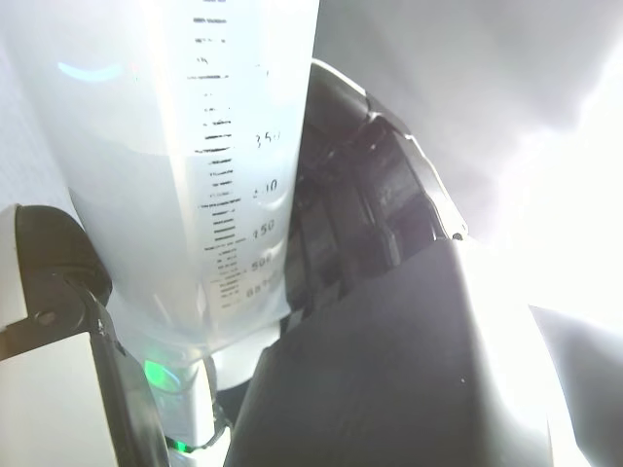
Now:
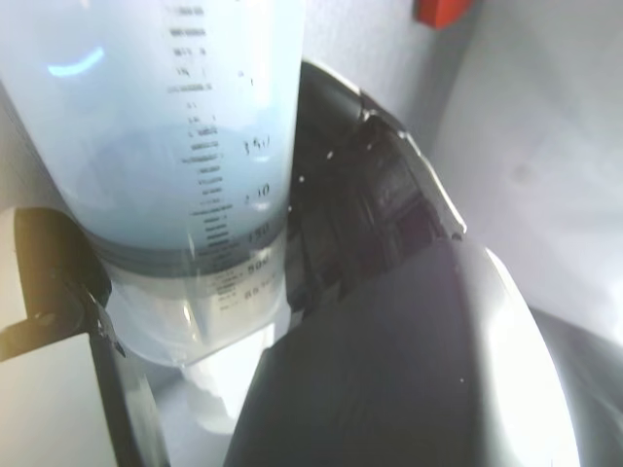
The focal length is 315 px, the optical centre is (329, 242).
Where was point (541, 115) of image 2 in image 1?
[388, 80]
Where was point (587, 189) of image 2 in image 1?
[436, 144]
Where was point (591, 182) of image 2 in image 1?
[438, 138]
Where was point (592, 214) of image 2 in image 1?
[444, 167]
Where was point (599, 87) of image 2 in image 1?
[428, 50]
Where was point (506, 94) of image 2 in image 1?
[357, 63]
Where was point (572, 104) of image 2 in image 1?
[411, 68]
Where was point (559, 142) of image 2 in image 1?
[406, 104]
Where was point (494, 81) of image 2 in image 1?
[345, 51]
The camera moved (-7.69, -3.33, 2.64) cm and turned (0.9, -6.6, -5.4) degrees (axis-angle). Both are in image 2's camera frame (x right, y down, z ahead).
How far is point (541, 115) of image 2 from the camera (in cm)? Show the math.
Match in image 1: (388, 80)
Lens distortion: small
Without the rotation = (388, 80) rotated by (-0.9, 6.6, 5.4) degrees = (441, 89)
Shift in x = 441 - 541 = -100 px
Pixels from centre = 441 - 329 = 112 px
Depth = (focal length * move right - pixels from centre * move ahead) / shift = (315 * (-7.69) - 112 * 2.64) / (-100) = (-2422.35 - 295.68) / (-100) = -2718.03 / (-100) = 27.2 cm
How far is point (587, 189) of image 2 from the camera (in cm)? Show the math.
Match in image 1: (436, 144)
Lens distortion: small
Without the rotation = (436, 144) rotated by (-0.9, 6.6, 5.4) degrees = (487, 157)
Shift in x = 487 - 587 = -100 px
Pixels from centre = 487 - 329 = 158 px
Depth = (focal length * move right - pixels from centre * move ahead) / shift = (315 * (-7.69) - 158 * 2.64) / (-100) = (-2422.35 - 417.12) / (-100) = -2839.47 / (-100) = 28.4 cm
